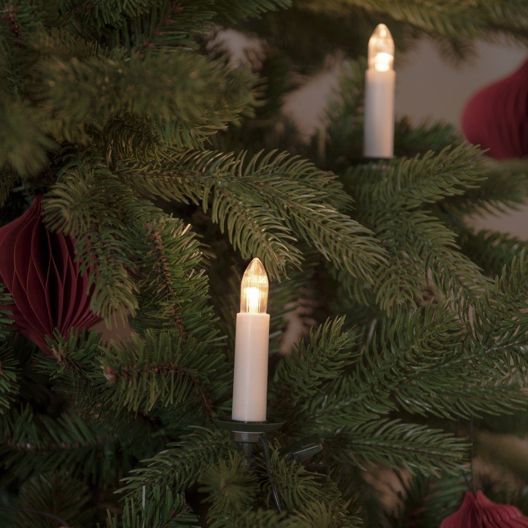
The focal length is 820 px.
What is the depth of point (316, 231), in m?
0.446
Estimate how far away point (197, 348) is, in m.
0.426
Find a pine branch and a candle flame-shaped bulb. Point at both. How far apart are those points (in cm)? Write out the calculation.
Pine branch: pixel (264, 205), depth ≈ 44.2 cm
Candle flame-shaped bulb: pixel (254, 289), depth ≈ 42.7 cm
Difference in the image plane ≈ 4.4 cm
Depth difference = 44.2 - 42.7 = 1.5 cm
Distance = √(difference in the image plane² + depth difference²) = √(4.4² + 1.5²) = 4.6 cm
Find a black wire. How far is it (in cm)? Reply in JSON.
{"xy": [269, 472], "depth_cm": 41.4}
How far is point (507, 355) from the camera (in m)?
0.427
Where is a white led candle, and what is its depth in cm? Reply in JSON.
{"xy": [251, 347], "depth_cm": 42.3}
